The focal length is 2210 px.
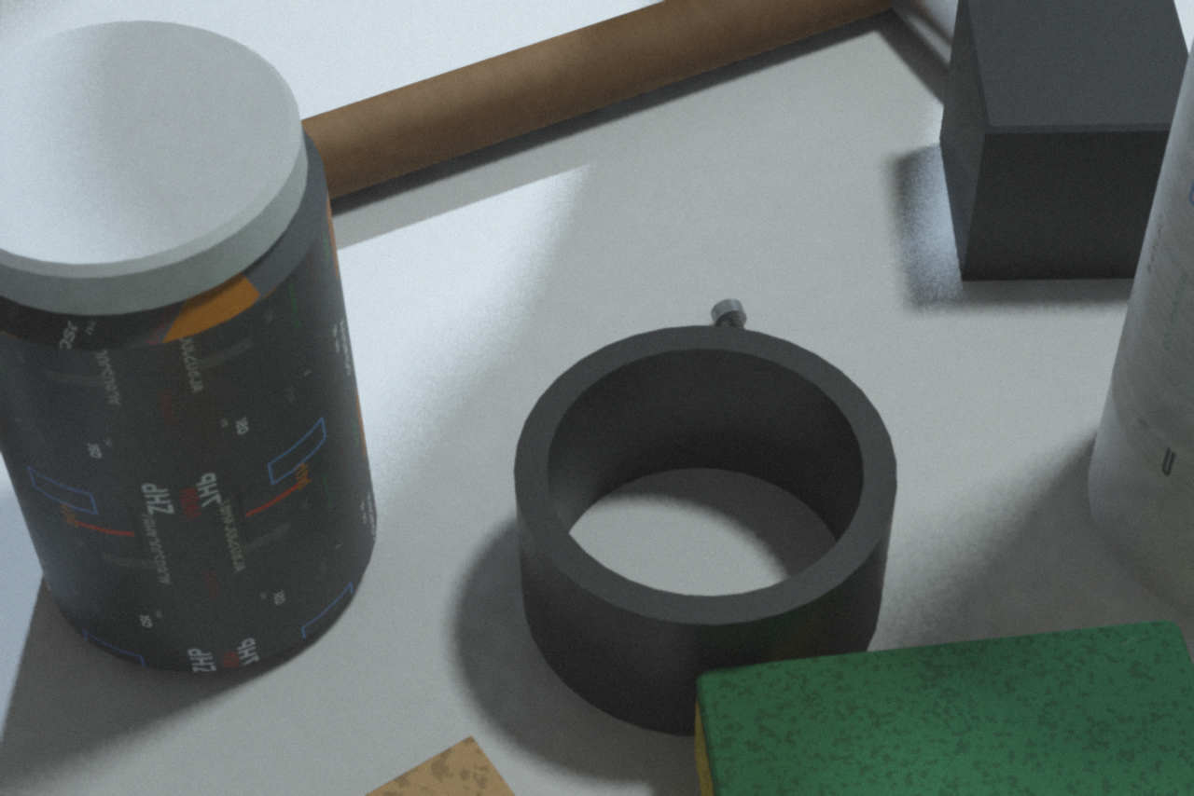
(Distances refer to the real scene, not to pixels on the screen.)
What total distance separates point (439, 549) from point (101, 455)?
0.119 m

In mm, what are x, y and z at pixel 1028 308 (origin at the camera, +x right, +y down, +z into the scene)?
(122, -26, 627)

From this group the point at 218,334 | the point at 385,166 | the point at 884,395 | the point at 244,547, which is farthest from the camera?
the point at 385,166

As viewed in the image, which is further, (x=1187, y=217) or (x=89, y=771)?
(x=89, y=771)

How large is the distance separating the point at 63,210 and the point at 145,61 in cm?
4.7

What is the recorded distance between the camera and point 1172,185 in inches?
19.31

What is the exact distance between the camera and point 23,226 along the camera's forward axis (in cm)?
45.0

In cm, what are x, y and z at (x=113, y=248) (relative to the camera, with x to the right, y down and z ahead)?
(-9.7, -3.0, 44.5)

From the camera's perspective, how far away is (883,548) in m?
0.525

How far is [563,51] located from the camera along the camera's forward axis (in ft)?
2.179

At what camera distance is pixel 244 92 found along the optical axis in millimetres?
475

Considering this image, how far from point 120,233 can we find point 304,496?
92 mm

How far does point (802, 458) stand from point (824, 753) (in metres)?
0.099

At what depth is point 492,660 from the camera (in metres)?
0.553

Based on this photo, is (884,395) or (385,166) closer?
(884,395)

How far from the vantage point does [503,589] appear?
56.7cm

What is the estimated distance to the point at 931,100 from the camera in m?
0.685

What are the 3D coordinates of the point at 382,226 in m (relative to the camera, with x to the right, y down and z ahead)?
(-0.063, -0.051, 0.653)

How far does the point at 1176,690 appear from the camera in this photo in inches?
19.84

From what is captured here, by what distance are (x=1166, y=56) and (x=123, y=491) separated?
30.8 centimetres

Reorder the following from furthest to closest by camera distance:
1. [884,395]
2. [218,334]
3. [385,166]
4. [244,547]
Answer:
[385,166]
[884,395]
[244,547]
[218,334]

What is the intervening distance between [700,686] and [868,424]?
3.13 inches

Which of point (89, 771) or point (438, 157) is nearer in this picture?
point (89, 771)
